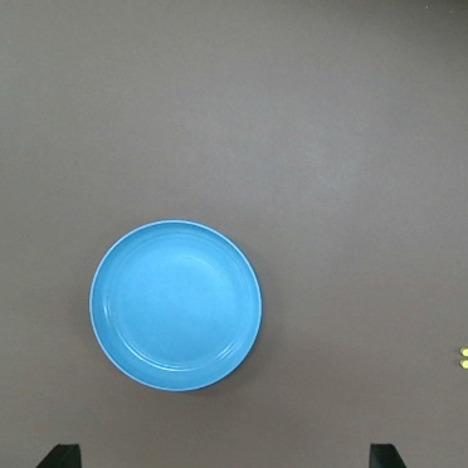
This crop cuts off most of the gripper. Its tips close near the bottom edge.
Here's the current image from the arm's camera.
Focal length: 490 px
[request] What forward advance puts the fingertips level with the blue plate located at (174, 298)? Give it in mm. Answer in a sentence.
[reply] The approach-axis offset between the TCP and the blue plate located at (174, 298) is 415 mm.
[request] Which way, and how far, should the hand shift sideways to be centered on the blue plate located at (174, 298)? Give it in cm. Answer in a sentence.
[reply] The side-to-side move that centers the gripper on the blue plate located at (174, 298) is 9.0 cm to the left.
